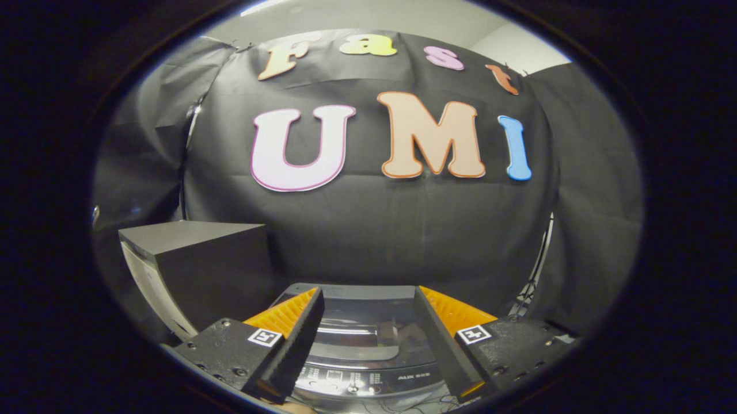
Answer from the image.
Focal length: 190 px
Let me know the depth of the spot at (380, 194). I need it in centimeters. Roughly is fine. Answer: 36
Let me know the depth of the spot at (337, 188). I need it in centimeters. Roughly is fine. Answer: 36
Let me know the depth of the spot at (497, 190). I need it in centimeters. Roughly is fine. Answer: 36
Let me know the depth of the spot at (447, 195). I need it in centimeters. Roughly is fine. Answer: 36
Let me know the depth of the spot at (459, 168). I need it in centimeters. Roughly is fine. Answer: 35
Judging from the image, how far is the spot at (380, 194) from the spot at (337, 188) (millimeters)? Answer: 84
